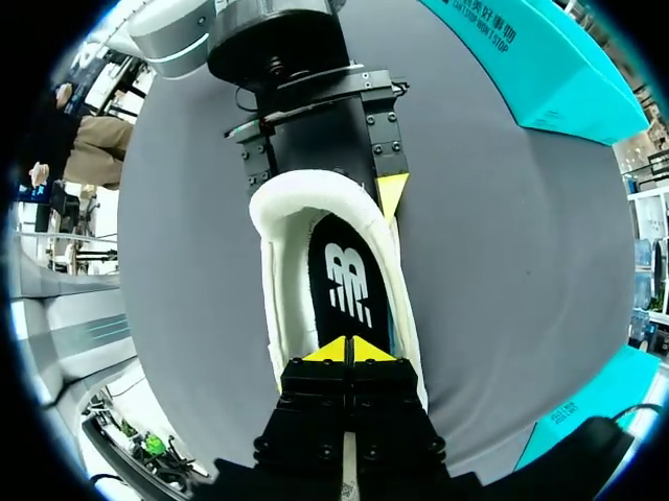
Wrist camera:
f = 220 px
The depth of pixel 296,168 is 19.1 centimetres.
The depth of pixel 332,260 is 14.8 centimetres.
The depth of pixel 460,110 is 17.3 centimetres.
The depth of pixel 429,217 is 17.9 centimetres.
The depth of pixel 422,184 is 17.9 centimetres.
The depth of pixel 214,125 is 20.3 centimetres.
